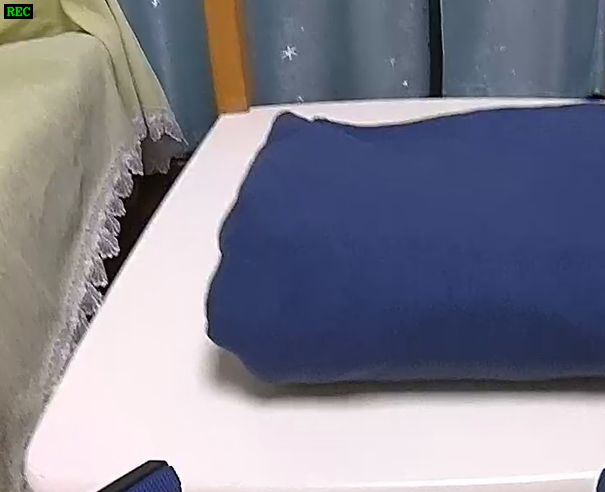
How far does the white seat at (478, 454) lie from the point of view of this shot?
From the viewpoint of this photo, the white seat at (478, 454) is 230 millimetres away.
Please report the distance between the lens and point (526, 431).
In this image, the depth of point (526, 431) is roughly 237 millimetres.
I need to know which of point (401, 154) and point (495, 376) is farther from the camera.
Depth comparison of point (401, 154) and point (495, 376): the farther is point (401, 154).
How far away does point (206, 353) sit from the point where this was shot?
The range from the camera to point (206, 353) is 297 millimetres.
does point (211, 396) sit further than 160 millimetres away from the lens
yes
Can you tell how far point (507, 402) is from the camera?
From the lens, point (507, 402) is about 251 millimetres away.
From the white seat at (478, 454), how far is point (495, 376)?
The straight-line distance between the white seat at (478, 454) and point (495, 376) is 32 millimetres.
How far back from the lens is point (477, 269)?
From the lens, point (477, 269) is about 235 millimetres away.
